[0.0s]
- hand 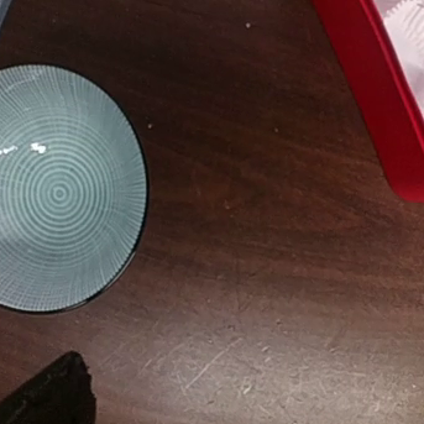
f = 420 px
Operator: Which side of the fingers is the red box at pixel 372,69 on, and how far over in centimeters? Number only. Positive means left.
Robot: -6.1
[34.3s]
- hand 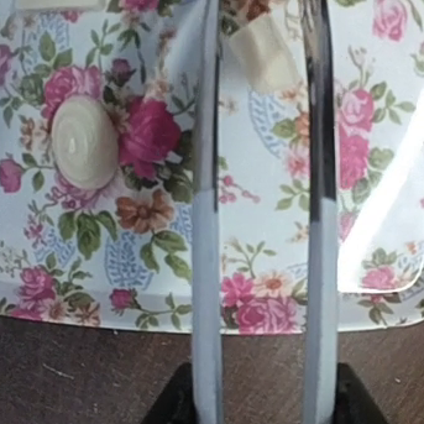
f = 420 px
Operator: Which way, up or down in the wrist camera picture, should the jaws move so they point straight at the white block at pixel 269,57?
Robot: up
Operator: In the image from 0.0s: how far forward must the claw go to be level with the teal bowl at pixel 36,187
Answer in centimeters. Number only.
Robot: 11.7
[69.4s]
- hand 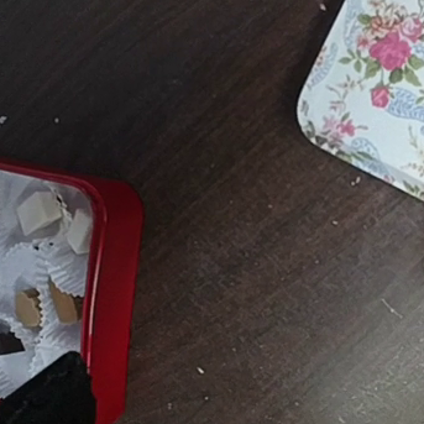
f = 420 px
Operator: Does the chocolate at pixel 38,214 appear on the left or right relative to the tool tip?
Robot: left
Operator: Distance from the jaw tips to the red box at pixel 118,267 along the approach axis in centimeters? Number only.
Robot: 12.5
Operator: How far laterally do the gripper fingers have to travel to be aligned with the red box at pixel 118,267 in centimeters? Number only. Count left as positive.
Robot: 8.6
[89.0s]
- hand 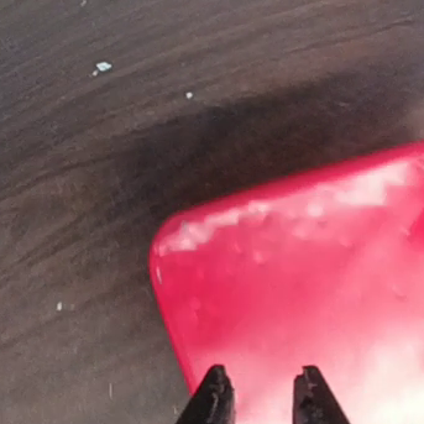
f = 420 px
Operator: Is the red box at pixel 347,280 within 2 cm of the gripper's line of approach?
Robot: No
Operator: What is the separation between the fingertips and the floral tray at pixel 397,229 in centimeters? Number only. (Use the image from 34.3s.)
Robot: 10.6
